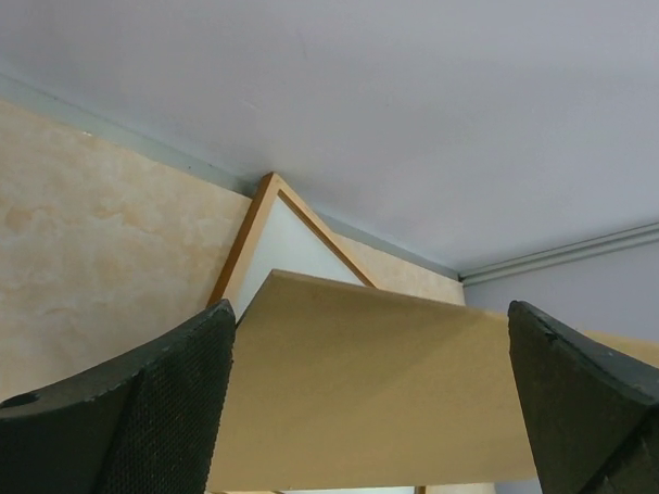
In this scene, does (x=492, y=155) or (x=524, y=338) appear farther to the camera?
(x=492, y=155)

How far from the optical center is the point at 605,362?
9.0 centimetres

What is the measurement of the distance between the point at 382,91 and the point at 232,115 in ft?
0.477

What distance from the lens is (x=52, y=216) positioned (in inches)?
14.87

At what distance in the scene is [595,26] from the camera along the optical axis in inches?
14.75

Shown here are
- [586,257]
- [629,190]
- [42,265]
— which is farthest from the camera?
[586,257]

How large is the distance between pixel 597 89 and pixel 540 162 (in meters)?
0.144

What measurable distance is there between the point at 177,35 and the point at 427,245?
60.7 cm

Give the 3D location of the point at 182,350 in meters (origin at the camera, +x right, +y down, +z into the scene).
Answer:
(-0.032, 0.023, 0.106)

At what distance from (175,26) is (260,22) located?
0.061 meters

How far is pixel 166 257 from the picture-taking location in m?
0.447

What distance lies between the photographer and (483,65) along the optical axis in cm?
41.3

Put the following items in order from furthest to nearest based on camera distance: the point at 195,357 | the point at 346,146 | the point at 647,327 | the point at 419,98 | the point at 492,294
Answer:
the point at 492,294 → the point at 647,327 → the point at 346,146 → the point at 419,98 → the point at 195,357

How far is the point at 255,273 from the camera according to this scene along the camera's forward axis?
1.725 feet

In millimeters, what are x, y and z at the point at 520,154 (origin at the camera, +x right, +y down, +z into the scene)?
(241, -116, 570)

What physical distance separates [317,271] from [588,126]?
0.373 metres

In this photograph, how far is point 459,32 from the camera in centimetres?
37.4

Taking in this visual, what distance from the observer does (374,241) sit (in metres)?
0.784

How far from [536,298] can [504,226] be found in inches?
10.52

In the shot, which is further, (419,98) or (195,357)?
(419,98)

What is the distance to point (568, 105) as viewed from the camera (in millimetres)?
479

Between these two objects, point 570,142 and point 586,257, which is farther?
point 586,257

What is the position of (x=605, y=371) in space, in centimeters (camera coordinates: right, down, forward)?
(5.3, 2.4, 8.5)
